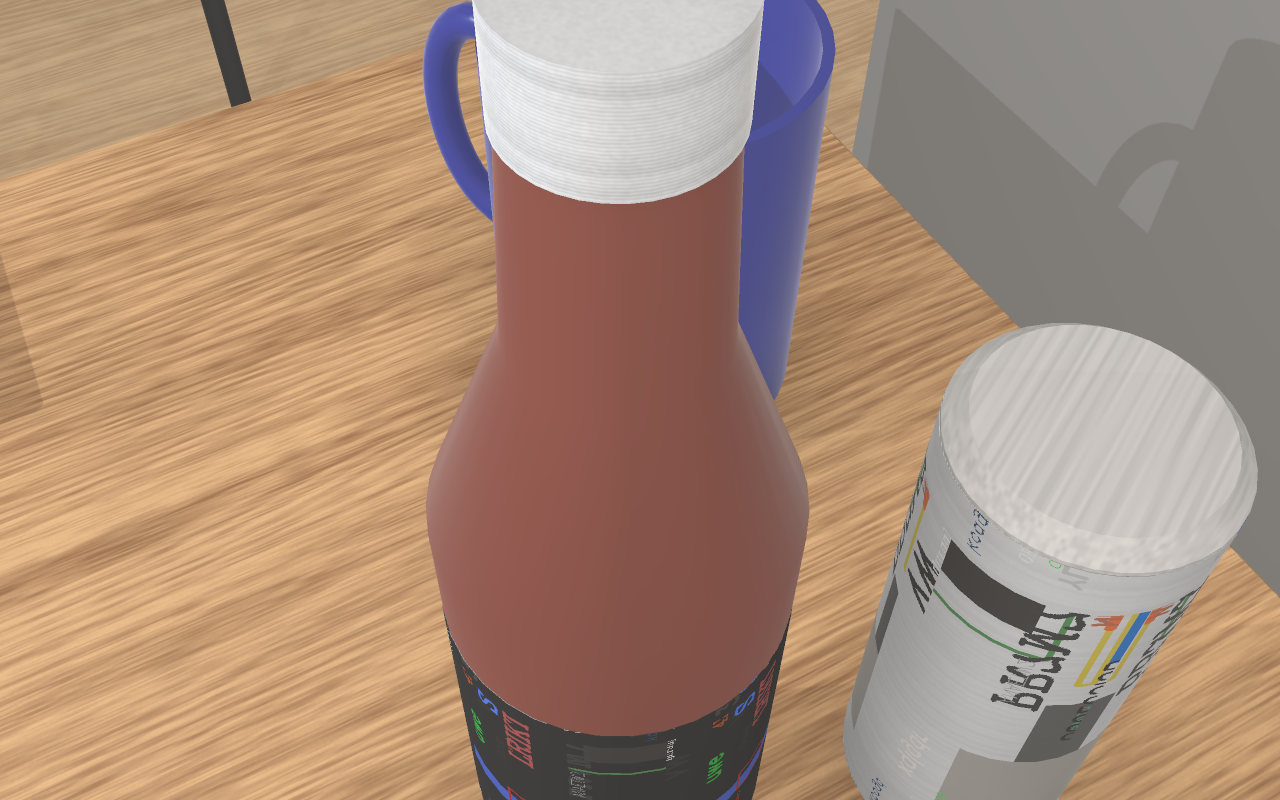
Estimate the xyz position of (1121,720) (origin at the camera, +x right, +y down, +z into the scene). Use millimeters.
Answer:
(121, 81, 334)

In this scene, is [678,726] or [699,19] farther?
[678,726]

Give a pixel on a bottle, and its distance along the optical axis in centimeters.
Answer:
(617,418), 16.7 centimeters

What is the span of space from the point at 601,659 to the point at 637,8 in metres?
0.10

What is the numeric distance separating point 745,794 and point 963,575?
6.7 centimetres

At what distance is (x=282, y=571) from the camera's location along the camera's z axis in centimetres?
35.8

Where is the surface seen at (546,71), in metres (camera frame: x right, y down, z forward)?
(-0.009, -0.032, 0.128)

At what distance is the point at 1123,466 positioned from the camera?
0.715ft

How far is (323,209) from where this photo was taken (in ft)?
1.46

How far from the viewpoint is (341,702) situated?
0.34 meters

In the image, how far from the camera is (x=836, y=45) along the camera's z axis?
6.392 feet

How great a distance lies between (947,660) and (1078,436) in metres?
0.05

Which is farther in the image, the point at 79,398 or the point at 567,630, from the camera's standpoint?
the point at 79,398

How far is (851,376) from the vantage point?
40.3 centimetres

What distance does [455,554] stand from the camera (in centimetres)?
19.4

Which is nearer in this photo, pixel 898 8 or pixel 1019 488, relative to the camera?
pixel 1019 488

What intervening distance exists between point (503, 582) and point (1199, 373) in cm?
12.8

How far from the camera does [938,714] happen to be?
0.27m
